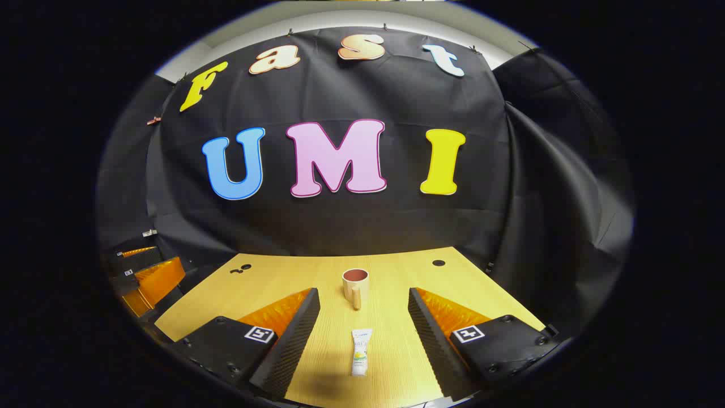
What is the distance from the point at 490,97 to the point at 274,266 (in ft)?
4.397

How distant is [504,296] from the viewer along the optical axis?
37.5 centimetres

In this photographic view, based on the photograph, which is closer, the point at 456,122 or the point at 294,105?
the point at 294,105

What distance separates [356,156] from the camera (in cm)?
63.6

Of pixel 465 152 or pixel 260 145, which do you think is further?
pixel 465 152

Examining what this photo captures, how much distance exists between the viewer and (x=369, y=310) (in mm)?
444

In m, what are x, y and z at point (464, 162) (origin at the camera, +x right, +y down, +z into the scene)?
(0.425, -0.219, 0.657)

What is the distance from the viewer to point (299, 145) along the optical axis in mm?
599

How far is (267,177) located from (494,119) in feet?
3.406

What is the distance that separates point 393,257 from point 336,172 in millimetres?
476

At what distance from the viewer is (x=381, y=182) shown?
0.681m

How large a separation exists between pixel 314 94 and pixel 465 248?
103.7cm

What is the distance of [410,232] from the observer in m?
0.777

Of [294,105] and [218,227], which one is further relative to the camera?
[218,227]

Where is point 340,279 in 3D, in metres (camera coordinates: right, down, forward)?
(-0.086, 0.297, 0.622)

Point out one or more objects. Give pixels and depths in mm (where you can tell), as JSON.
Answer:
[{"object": "desktop", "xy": [396, 272], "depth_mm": 648}, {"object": "cream cup", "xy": [355, 285], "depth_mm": 458}, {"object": "white toothpaste tube", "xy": [361, 351]}]

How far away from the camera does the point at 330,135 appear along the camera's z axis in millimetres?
597

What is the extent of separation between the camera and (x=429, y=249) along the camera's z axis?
0.809 metres
